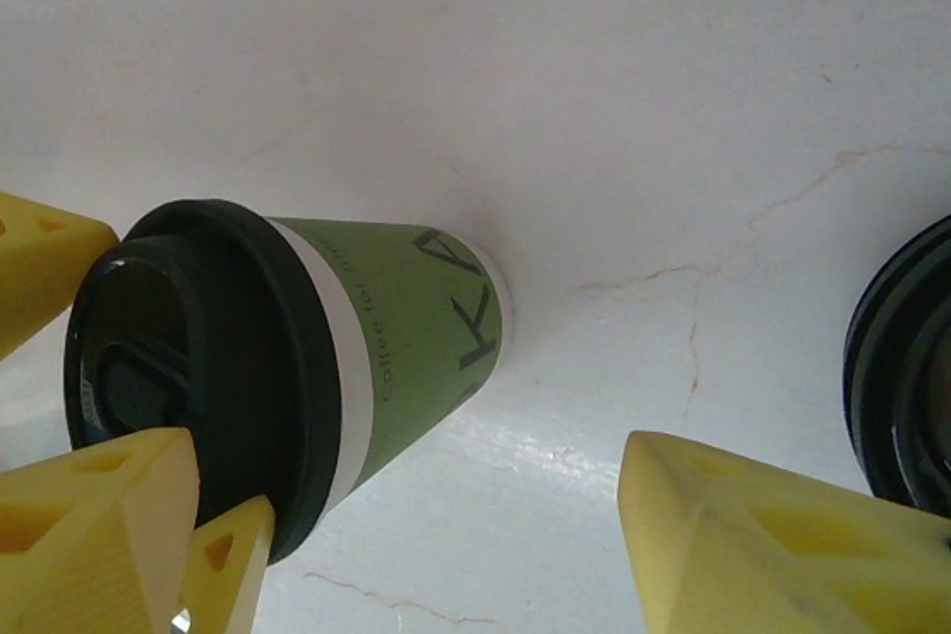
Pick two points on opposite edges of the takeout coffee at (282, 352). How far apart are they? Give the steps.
True size ~ 9.1 cm
Edge pixels: (108, 249), (422, 436)
Size in pixels = sqrt((422 - 108)**2 + (436 - 249)**2) = 365 px
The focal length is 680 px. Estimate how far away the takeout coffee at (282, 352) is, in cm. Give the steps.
Depth = focal length * true size / size in pixels = 680 * 9.1 / 365 = 17.0 cm
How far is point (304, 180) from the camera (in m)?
0.289
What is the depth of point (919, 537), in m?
0.064
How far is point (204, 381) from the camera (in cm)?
12.7
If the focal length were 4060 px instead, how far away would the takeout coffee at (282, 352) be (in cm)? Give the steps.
Depth = focal length * true size / size in pixels = 4060 * 9.1 / 365 = 101.2 cm
